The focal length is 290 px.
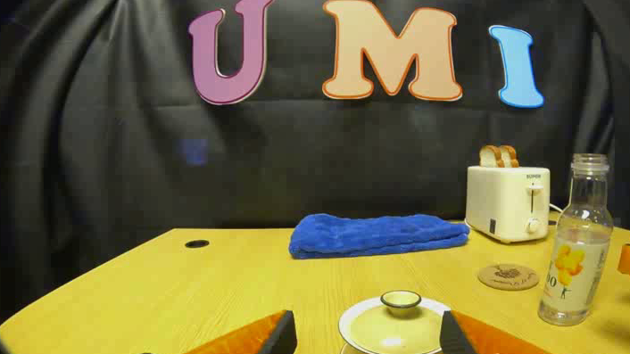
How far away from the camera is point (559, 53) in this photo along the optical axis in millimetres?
528

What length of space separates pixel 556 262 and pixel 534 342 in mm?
93

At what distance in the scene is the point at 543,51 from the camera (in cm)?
54.7

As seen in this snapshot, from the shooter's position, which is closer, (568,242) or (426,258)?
(568,242)

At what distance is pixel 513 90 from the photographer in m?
0.584

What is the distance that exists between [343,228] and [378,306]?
424 mm

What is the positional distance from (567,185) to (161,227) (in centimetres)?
116.0

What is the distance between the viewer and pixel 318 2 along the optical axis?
0.619 m

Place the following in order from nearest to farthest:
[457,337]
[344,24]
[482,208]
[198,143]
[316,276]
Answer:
[457,337], [316,276], [482,208], [344,24], [198,143]

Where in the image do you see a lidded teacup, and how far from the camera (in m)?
(393, 336), 0.152 m

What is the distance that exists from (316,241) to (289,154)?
258 mm

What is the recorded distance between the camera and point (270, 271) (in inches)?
17.49

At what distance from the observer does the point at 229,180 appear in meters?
0.710

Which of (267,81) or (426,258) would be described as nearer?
(426,258)

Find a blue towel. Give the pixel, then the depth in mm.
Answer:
[377,234], 549 mm

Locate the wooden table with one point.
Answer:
(176, 296)

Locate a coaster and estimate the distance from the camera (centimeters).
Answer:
(508, 276), 30.8 centimeters

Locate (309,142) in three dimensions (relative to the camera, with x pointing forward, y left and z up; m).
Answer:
(0.682, 0.015, 0.095)

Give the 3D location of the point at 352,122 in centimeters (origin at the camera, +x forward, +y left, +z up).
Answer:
(66.6, -8.5, 14.8)

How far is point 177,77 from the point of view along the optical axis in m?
0.674

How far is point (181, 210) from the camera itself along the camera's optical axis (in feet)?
2.344

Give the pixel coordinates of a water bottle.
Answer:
(576,242)
